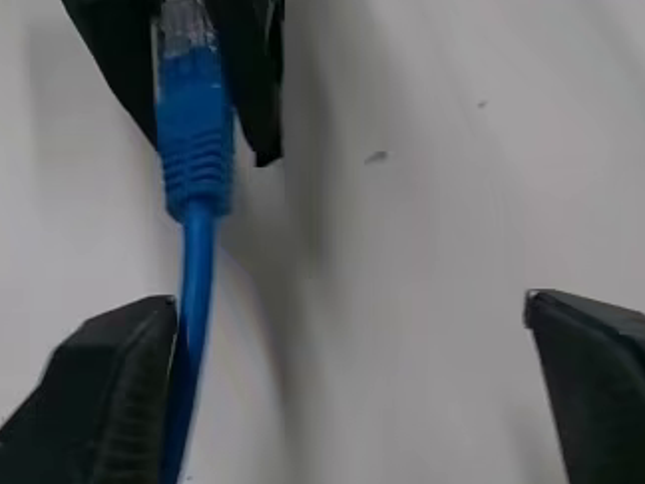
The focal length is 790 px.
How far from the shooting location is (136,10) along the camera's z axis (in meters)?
0.135

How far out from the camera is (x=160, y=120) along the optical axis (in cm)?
12.8

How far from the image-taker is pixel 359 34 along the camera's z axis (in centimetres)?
21.4

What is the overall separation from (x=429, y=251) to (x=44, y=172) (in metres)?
0.095

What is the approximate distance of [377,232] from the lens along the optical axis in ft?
0.605

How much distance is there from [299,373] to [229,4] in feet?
0.258

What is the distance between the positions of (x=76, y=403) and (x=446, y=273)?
4.75 inches

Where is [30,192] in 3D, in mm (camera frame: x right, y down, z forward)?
(-71, -12, 187)

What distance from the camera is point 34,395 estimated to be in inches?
2.79

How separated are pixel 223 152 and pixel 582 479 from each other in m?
0.070

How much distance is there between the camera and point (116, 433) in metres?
0.070

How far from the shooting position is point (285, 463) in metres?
0.159

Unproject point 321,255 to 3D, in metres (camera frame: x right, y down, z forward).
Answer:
(0.000, 0.003, 0.181)

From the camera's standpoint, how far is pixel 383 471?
156 millimetres

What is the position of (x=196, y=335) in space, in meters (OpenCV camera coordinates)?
(-0.019, 0.014, 0.115)

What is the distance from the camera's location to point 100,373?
0.074 meters

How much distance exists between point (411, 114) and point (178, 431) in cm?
12.1
